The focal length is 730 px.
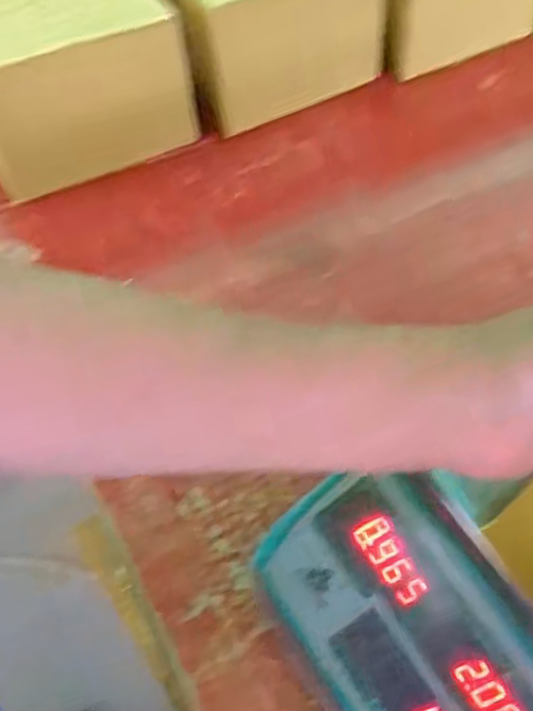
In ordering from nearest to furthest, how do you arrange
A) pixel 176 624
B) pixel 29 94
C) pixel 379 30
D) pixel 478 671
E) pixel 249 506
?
1. pixel 478 671
2. pixel 176 624
3. pixel 249 506
4. pixel 29 94
5. pixel 379 30

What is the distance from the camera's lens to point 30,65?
0.542 metres

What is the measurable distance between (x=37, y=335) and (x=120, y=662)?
1.202 m

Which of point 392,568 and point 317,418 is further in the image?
point 392,568

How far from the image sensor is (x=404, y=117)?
68.1 cm

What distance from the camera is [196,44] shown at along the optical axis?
61.2 centimetres

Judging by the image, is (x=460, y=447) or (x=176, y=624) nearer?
(x=460, y=447)

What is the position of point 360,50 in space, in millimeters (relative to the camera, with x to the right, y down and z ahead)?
(82, -258, 667)

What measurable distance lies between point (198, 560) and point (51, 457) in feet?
0.601

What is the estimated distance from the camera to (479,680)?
0.337 meters

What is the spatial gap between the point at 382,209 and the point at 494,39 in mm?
246

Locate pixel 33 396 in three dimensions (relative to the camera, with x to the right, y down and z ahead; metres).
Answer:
(-0.084, 0.016, 0.268)

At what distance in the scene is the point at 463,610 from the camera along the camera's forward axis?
353 mm

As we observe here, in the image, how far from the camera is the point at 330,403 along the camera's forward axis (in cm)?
27.3

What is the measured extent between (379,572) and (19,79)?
1.396 feet

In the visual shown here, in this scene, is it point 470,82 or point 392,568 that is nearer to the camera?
point 392,568

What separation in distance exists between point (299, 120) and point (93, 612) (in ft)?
3.264

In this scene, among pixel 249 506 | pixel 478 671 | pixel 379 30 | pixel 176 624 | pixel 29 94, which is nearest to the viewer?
pixel 478 671

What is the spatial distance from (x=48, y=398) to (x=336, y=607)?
197 mm

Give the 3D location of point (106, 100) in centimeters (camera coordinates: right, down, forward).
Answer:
(-12.5, -19.7, 61.2)

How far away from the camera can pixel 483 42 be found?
2.409ft

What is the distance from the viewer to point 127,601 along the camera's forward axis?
0.943m

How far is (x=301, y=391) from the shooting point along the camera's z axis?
27.3 centimetres
